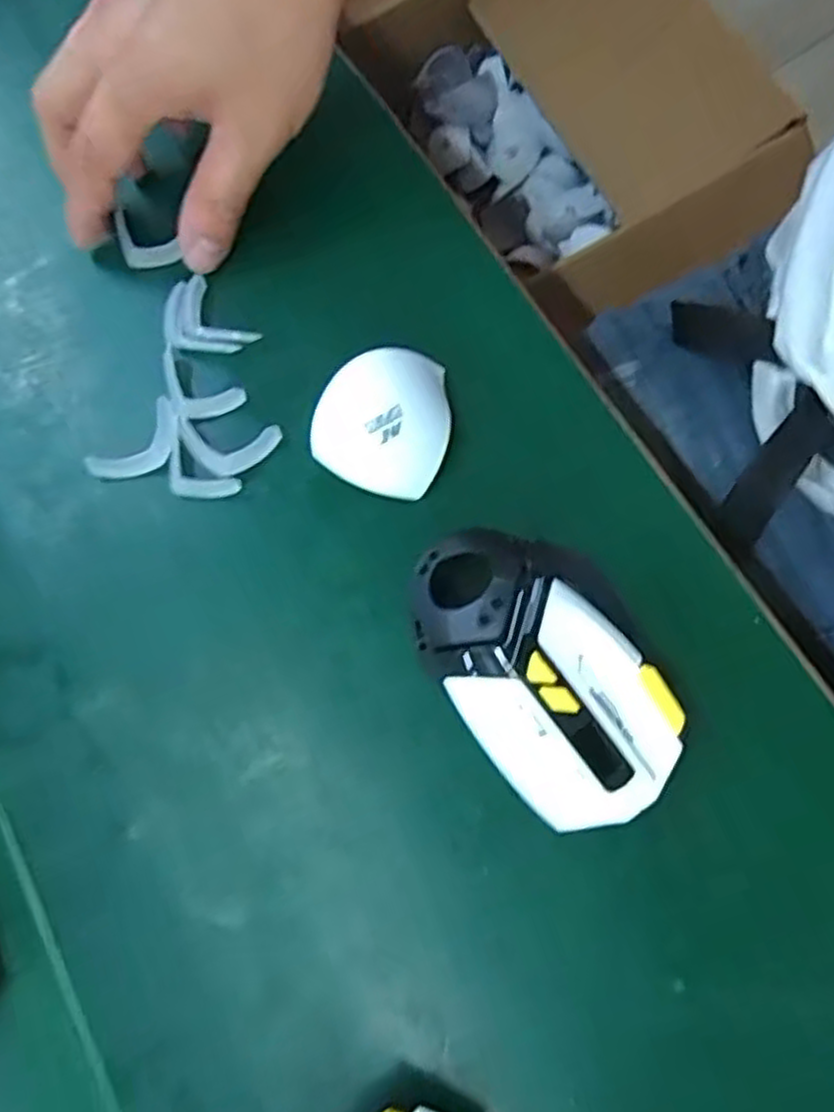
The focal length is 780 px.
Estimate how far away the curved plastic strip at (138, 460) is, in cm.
34.7
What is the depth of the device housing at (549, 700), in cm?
29.0
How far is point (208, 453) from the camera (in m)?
0.340
